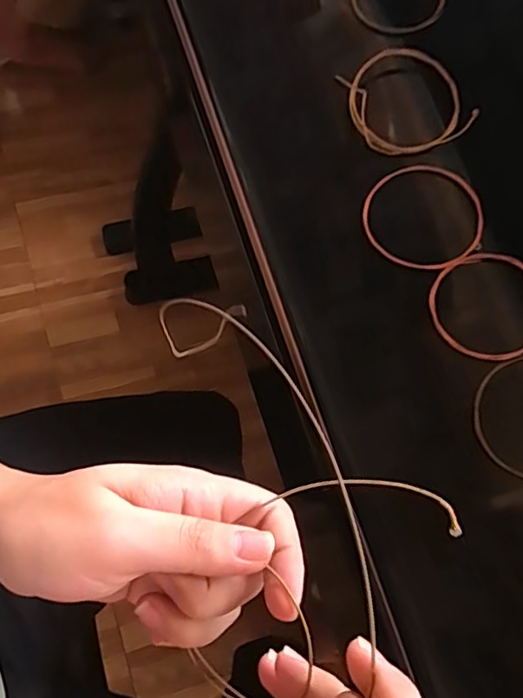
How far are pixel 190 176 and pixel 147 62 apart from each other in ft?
1.154

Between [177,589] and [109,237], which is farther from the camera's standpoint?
[109,237]

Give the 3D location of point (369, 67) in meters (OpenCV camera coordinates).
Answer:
(0.069, -0.188, 0.429)

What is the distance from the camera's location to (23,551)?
179 millimetres

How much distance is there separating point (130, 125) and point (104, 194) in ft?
0.632

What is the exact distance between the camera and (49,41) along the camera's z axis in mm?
1418

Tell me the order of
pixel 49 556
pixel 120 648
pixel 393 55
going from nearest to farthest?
1. pixel 49 556
2. pixel 393 55
3. pixel 120 648

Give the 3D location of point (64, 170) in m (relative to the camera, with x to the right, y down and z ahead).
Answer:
(-0.459, -0.403, 1.318)

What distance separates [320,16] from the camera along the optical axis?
5.098ft

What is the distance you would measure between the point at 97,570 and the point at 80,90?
1485mm

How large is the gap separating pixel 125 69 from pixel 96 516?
1486mm

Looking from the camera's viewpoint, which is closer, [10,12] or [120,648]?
[120,648]

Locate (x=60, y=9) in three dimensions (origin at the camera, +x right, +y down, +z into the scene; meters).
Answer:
(-0.451, -0.735, 1.306)

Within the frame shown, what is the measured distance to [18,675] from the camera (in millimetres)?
388

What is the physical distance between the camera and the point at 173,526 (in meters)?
0.190

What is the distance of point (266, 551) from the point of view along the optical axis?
0.639 ft

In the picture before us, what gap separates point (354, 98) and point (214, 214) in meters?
0.898

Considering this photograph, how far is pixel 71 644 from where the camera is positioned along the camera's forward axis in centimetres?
44.8

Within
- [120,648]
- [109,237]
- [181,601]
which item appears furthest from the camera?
[109,237]

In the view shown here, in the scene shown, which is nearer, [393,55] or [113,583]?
[113,583]

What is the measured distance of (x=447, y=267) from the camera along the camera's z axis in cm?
37.9

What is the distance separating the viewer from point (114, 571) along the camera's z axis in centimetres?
18.3

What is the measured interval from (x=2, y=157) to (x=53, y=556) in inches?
52.76
